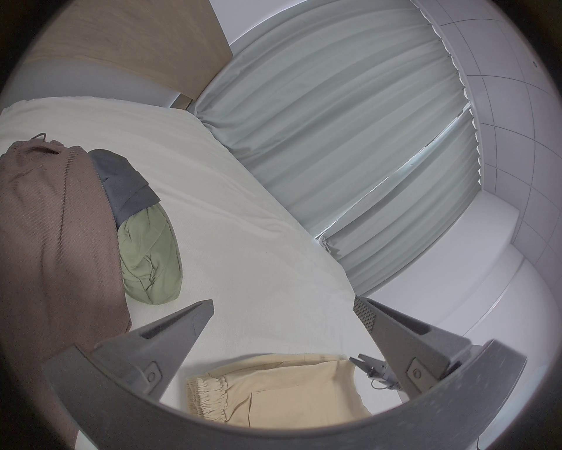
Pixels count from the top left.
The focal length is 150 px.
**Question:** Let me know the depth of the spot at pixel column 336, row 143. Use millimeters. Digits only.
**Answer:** 978

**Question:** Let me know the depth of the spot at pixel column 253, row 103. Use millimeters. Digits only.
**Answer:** 817

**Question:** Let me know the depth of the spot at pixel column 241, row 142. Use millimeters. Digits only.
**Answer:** 926

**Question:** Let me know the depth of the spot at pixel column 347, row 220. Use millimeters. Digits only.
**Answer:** 1317

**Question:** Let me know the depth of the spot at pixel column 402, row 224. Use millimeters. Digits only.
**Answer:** 1343

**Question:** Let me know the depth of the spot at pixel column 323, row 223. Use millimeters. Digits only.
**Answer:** 1308

